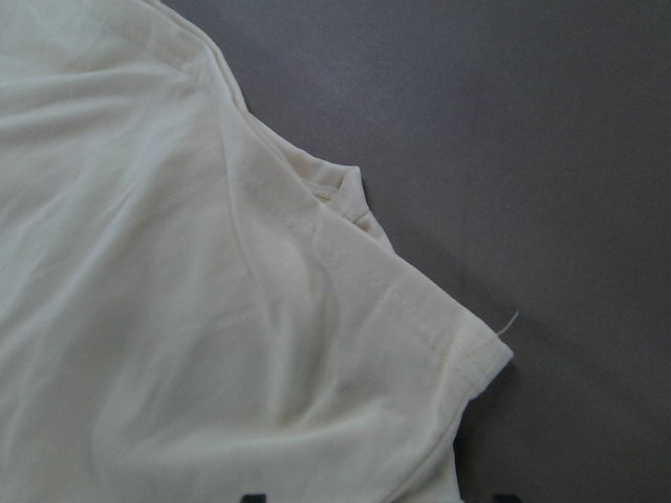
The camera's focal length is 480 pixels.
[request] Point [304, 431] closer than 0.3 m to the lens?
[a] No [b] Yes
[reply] b
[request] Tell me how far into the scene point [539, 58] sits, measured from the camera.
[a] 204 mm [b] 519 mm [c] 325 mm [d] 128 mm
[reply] a
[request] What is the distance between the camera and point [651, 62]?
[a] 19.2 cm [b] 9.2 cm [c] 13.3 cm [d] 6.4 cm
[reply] a
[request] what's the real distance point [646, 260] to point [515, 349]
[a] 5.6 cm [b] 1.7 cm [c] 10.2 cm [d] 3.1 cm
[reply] a
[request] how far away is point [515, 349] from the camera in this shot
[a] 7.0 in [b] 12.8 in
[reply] a
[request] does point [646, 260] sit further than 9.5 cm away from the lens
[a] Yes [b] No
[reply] a
